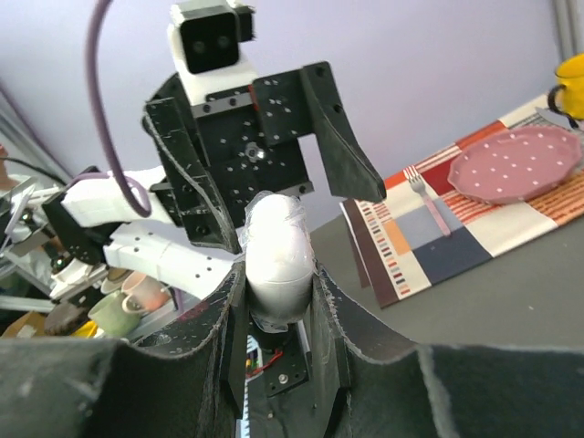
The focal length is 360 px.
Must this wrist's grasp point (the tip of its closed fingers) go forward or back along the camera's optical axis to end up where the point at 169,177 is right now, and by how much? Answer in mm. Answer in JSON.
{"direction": "forward", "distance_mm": 93}

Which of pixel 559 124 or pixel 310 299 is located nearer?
pixel 310 299

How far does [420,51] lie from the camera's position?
0.70 metres

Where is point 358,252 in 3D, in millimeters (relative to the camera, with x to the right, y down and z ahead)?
(124, 57, 668)

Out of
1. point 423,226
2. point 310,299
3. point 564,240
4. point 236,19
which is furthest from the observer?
point 423,226

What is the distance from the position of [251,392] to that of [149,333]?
391 mm

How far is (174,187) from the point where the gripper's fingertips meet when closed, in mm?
130

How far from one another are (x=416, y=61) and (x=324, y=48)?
0.623 feet

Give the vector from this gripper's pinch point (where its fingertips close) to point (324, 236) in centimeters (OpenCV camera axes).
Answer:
(7.3, 1.1, 61.4)

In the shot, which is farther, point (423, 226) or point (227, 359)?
point (423, 226)

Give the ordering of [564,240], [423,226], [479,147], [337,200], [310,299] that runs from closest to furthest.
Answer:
[310,299] → [564,240] → [423,226] → [479,147] → [337,200]

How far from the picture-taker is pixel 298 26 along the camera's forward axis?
65.1cm

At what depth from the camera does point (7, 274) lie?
2410 millimetres

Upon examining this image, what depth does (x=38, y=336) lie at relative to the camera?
2173mm

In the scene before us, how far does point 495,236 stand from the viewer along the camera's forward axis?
20.65 inches

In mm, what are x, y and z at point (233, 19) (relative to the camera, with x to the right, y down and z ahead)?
(-40, -138, 241)

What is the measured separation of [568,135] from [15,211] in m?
0.97

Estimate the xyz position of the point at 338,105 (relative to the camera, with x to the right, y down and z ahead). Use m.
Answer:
(0.034, -0.085, 0.260)

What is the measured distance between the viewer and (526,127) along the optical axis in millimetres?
642

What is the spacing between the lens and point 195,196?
249 mm

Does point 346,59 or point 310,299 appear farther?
point 346,59

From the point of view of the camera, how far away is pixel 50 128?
680mm

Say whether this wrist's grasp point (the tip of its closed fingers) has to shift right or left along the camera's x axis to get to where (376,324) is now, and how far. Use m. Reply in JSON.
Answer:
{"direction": "right", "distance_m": 0.024}

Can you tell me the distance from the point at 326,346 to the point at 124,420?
55mm

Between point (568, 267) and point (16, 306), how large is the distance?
2.96 m

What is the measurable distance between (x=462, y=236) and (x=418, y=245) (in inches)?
2.74

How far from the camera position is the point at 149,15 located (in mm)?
610
